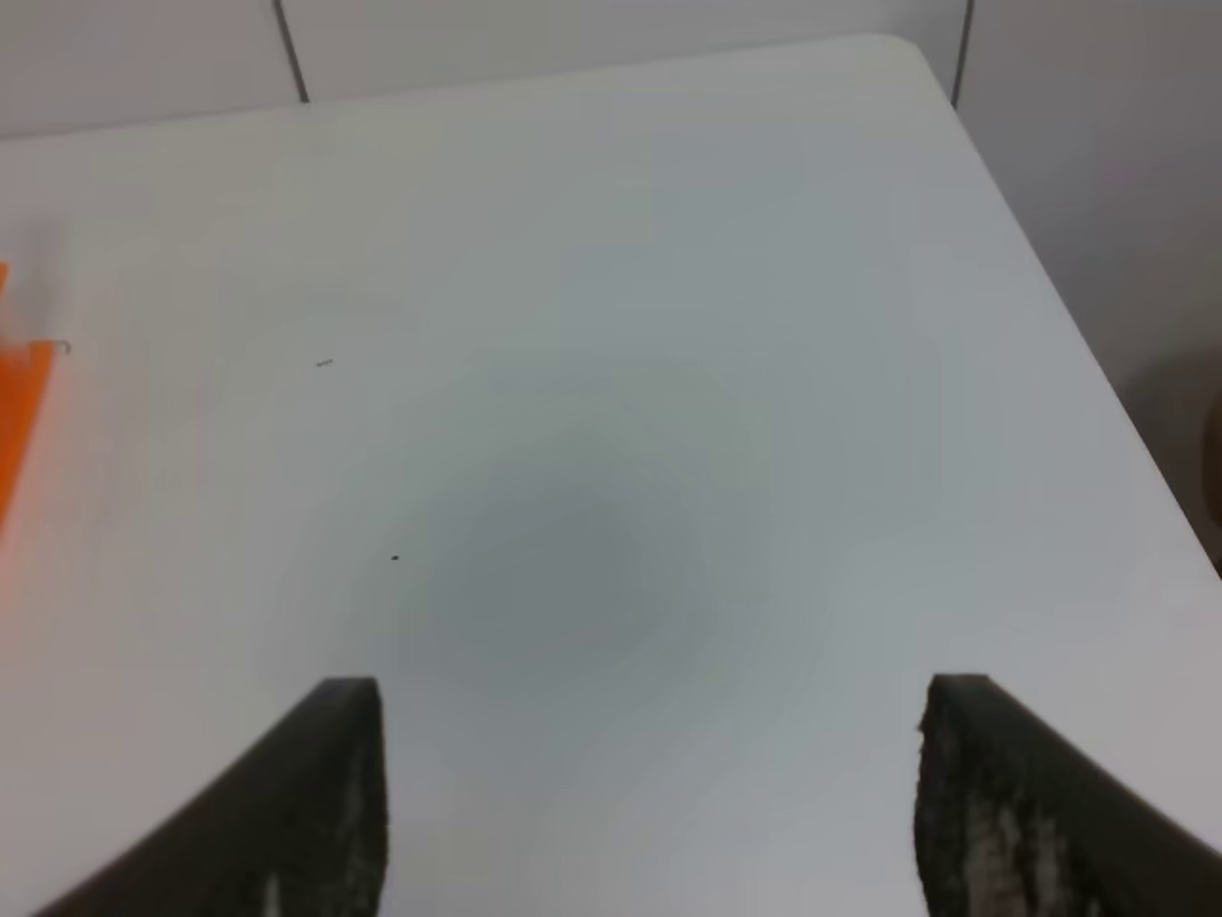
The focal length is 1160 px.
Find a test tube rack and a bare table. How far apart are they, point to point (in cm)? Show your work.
Test tube rack: pixel (16, 440), depth: about 51.3 cm
Bare table: pixel (611, 383), depth: about 51.9 cm
Offset in the image plane: about 26.1 cm
Depth offset = 51.9 - 51.3 = 0.6 cm
Distance = sqrt(offset in the image plane^2 + depth offset^2) = sqrt(26.1^2 + 0.6^2) = 26.1 cm
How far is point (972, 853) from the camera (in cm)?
10.4
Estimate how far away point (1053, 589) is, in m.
0.429
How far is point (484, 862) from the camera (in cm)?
37.3
